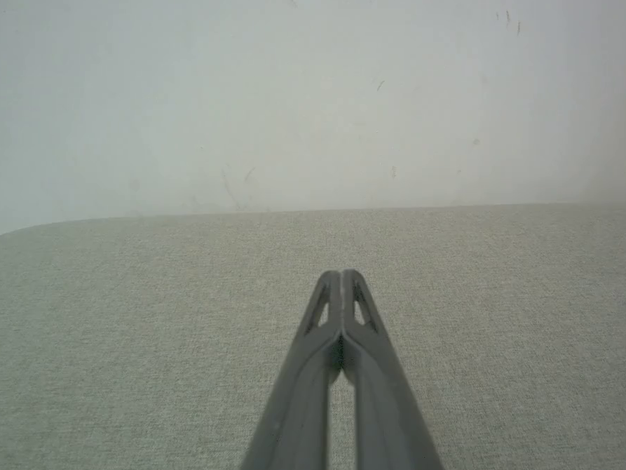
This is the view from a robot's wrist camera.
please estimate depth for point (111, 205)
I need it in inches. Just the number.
23.1
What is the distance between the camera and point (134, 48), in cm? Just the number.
44.3
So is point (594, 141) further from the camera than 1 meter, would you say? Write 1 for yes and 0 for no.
0
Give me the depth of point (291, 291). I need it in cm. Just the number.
28.9
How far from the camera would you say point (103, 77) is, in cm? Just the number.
46.5
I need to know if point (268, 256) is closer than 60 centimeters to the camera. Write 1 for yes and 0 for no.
1
